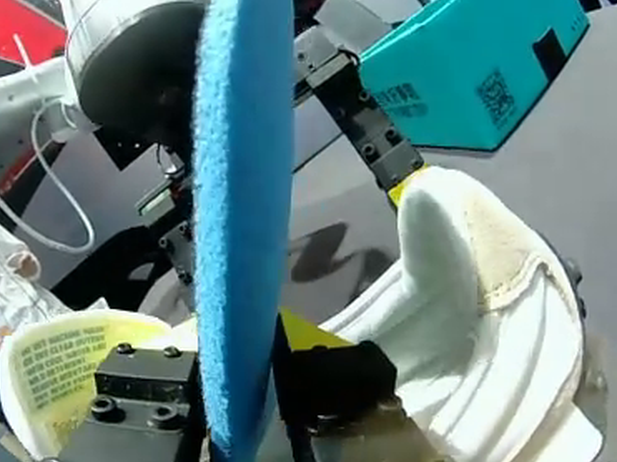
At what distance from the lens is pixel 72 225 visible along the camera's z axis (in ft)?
7.493

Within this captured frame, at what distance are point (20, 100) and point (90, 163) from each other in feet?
7.363

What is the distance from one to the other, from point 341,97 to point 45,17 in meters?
6.469

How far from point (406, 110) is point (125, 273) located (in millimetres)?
2540

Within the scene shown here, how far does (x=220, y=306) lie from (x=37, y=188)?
3129mm

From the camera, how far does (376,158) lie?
146mm

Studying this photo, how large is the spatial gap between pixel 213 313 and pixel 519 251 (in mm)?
66

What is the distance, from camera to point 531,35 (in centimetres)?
28.9

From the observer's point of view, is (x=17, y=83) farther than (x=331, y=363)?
Yes

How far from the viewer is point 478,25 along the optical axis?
27.3 cm

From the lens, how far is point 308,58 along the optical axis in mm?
141

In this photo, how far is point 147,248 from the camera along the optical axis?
245.7 cm

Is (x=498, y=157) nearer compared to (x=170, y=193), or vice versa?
(x=170, y=193)

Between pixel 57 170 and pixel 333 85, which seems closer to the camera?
pixel 333 85

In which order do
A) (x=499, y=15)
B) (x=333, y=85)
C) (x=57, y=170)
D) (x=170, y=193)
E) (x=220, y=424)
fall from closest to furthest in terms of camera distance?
1. (x=220, y=424)
2. (x=333, y=85)
3. (x=170, y=193)
4. (x=499, y=15)
5. (x=57, y=170)

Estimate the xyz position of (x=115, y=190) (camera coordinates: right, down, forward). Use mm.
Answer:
(-1445, -285, 2365)

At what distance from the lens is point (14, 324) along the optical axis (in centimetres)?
83.0

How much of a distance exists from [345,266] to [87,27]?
30.0 centimetres

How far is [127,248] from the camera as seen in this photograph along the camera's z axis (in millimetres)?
2410

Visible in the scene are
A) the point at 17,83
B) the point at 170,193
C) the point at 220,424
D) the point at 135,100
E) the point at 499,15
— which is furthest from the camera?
the point at 17,83

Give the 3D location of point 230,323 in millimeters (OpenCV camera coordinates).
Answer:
(-14, 17, 62)

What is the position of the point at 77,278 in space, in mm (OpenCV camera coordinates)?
(-1648, 396, 2157)

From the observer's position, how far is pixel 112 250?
2.372 metres
